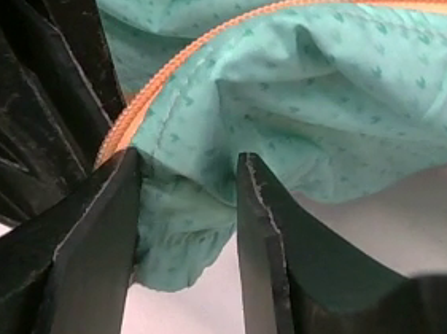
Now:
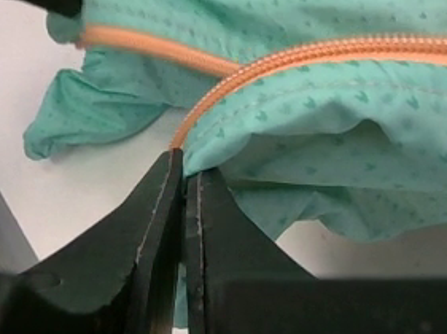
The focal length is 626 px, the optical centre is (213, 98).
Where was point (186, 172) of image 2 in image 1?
on the gripper
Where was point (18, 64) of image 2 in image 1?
out of view
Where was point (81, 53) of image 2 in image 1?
out of view
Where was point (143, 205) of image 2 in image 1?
on the gripper
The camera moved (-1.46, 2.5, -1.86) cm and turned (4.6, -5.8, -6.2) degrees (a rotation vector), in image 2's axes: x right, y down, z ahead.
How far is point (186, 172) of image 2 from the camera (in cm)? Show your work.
Match in image 1: it moves with the camera, so can't triangulate
Depth by eye ≈ 12.8 cm
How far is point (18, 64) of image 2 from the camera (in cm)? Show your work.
Match in image 1: out of view, so can't triangulate
Depth by eye ≈ 45.5 cm
